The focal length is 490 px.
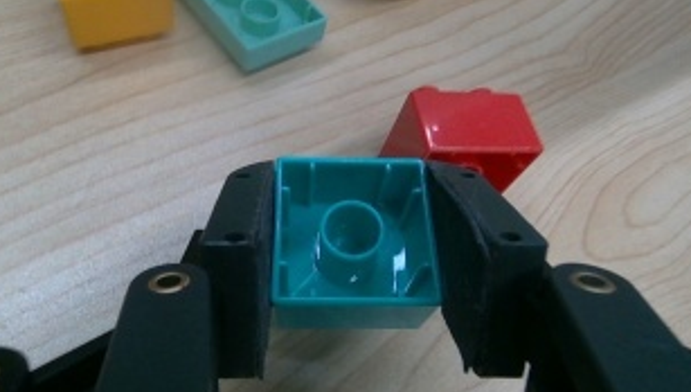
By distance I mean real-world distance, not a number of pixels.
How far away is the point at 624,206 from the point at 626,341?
0.394 feet

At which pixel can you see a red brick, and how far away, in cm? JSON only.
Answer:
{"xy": [464, 134], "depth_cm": 12.2}

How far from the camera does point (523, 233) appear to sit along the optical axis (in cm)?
7.7

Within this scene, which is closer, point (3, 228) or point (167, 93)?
point (3, 228)

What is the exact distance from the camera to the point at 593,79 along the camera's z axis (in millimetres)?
196

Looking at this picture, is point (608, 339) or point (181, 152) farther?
point (181, 152)

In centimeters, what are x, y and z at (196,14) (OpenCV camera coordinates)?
(-5.2, -6.3, 16.4)

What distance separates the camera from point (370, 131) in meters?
0.157

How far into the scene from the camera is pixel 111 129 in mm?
134

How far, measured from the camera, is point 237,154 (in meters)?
0.140

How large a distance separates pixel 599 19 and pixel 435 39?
85 mm

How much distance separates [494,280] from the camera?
75mm

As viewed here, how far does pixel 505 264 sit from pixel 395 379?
2.27 inches

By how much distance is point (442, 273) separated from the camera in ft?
0.301

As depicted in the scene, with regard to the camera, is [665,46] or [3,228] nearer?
[3,228]

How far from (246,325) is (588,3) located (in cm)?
22.1

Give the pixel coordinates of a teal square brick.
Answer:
[354,244]

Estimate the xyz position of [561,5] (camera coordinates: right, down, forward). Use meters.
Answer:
(0.094, -0.083, 0.218)

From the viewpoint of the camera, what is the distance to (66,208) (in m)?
0.120
